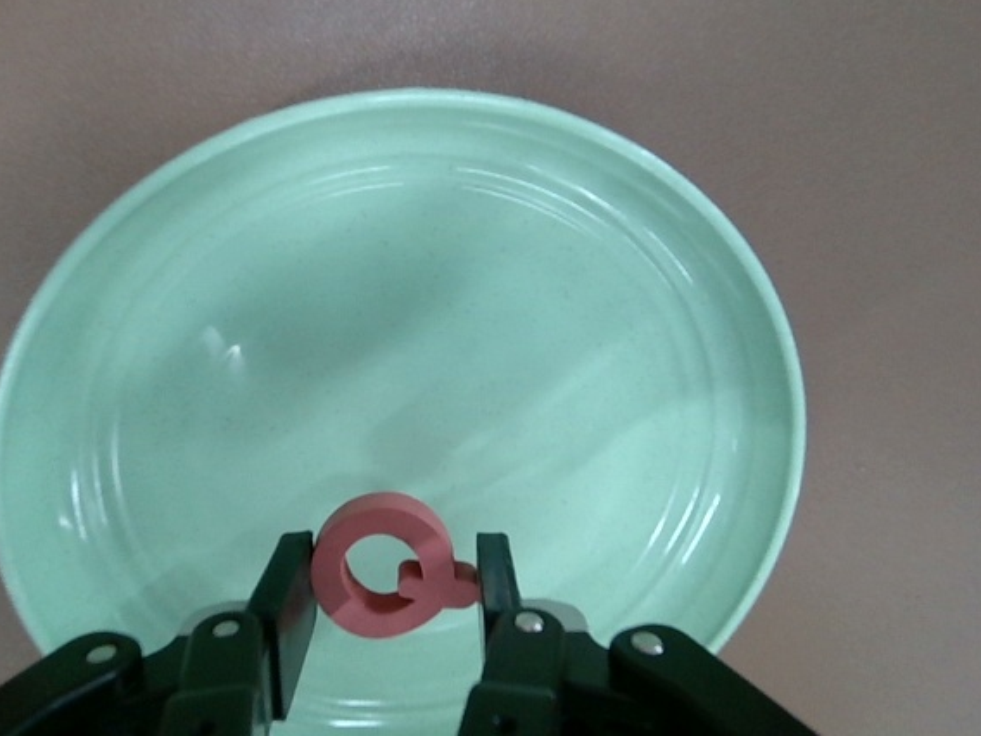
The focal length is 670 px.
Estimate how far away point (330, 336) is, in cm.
16.9
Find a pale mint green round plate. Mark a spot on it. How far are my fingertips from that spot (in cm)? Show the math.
Where the fingertips would meet: pixel (393, 567), depth ≈ 16.4 cm
Pale mint green round plate: pixel (458, 299), depth ≈ 17.0 cm
Forward = object depth - fingertip depth = 17.0 - 16.4 = 0.6 cm
Right of the fingertips ≈ 1.6 cm
Down from the fingertips ≈ -6.6 cm
Total distance = sqrt(forward^2 + right^2 + down^2) = sqrt(0.6^2 + 1.6^2 + (-6.6)^2) = 6.8 cm
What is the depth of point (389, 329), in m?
0.170
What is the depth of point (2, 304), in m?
0.159
